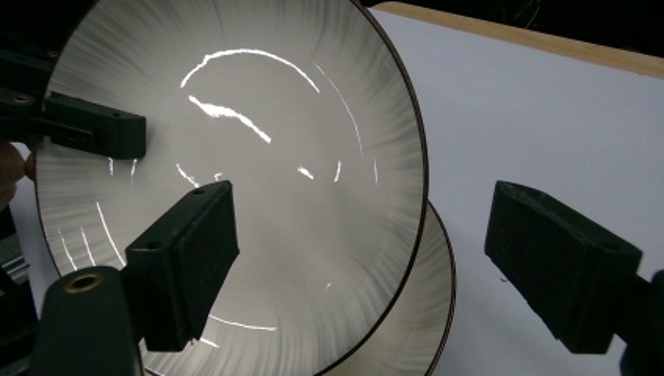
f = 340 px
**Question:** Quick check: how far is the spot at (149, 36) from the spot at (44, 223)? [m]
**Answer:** Around 0.102 m, point to point.

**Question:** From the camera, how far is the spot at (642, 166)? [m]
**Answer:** 0.236 m, roughly.

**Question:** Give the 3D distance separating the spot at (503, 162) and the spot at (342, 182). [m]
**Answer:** Close to 0.163 m.

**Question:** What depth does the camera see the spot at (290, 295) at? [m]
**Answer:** 0.153 m from the camera.

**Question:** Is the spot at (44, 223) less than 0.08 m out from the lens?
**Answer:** no

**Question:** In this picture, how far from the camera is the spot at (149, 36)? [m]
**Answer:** 0.152 m, roughly.

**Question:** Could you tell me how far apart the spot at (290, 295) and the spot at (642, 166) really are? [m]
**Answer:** Roughly 0.258 m.

